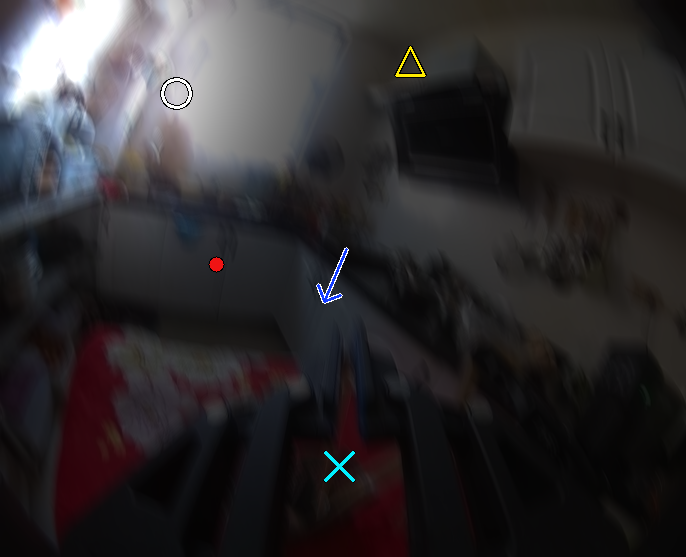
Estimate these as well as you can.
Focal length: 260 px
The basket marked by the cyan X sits 0.30 m from the camera.
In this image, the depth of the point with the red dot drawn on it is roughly 1.46 m.
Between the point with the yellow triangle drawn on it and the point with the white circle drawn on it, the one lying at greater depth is the point with the yellow triangle drawn on it.
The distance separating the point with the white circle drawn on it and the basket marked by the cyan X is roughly 2.29 m.
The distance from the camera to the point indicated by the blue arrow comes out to 1.25 m.
